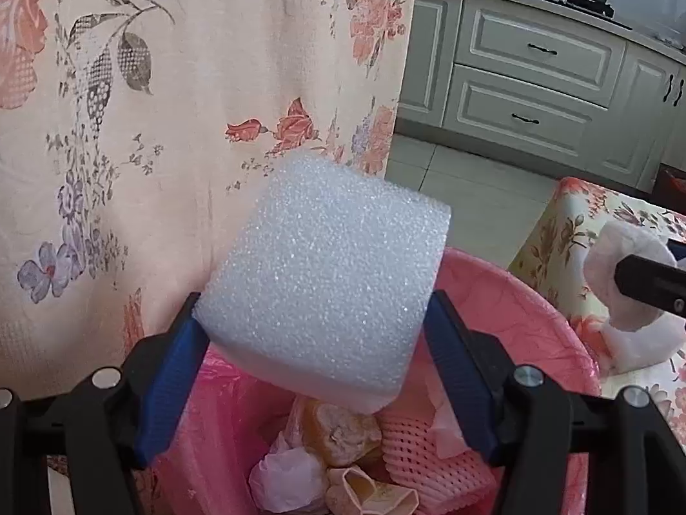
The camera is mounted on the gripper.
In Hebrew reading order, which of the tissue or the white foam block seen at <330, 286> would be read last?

the white foam block

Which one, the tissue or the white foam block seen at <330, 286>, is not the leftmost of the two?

the tissue

